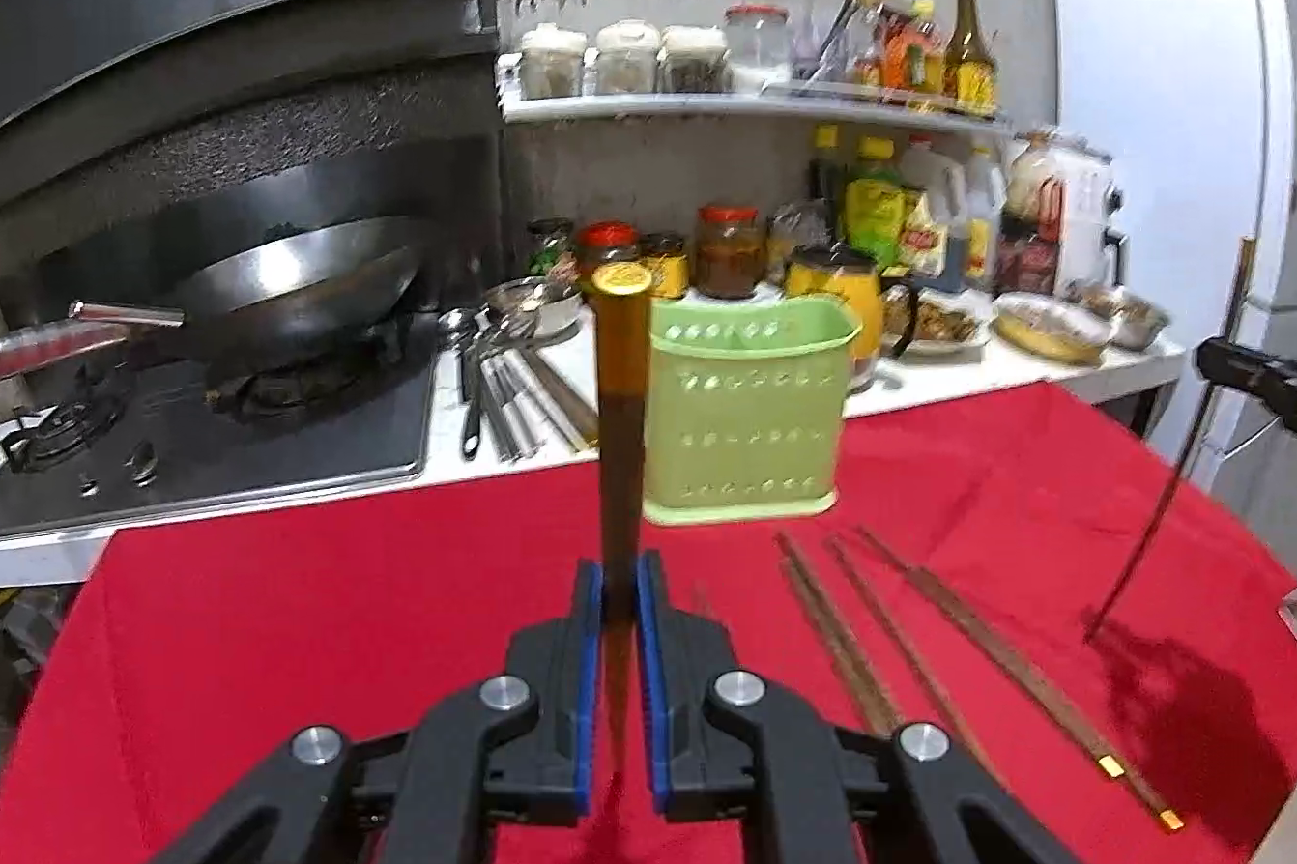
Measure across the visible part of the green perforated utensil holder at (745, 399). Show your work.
True size ≈ 15.2 cm
Opposite edges: (749, 518), (754, 305)
Size in pixels = sqrt((754 - 749)^2 + (518 - 305)^2) = 213 px
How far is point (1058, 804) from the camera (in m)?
0.185
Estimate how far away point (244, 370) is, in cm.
50.6
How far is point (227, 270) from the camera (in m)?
0.630
